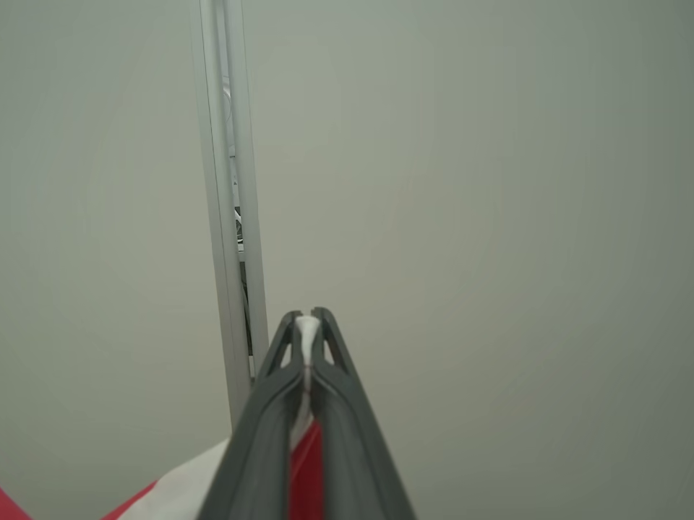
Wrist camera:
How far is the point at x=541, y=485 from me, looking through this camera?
19.5 in
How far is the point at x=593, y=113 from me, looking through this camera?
18.6 in
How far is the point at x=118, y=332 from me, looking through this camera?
22.8 in
